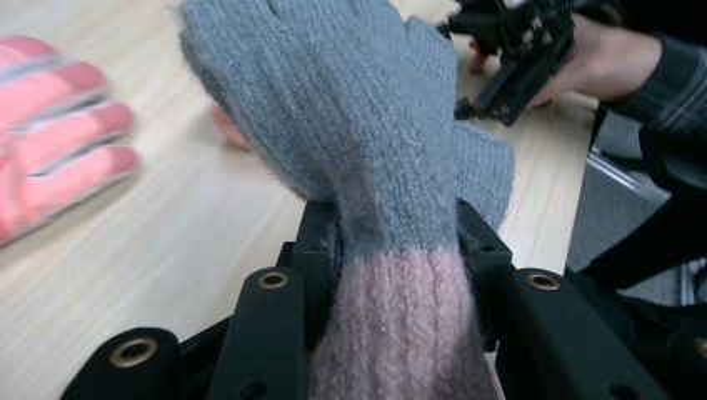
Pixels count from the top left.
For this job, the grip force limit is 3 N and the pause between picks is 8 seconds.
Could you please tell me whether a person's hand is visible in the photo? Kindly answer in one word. Yes
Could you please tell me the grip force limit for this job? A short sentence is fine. The grip force limit is 3 N.
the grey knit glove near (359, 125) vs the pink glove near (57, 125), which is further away The pink glove
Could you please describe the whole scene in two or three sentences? A black gripper holds a knitted item that is grey with a pink ribbed section, above a light wood-grain tabletop. A pink glove with pale grey trim lies at the left. At the upper right, a person's hand, with a dark plaid sleeve, is by a black mechanical device.
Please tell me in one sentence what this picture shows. The picture shows a black gripper holding a grey and pink knitted item over a light wooden table, with a pink glove to the left and a person's hand at the upper right.
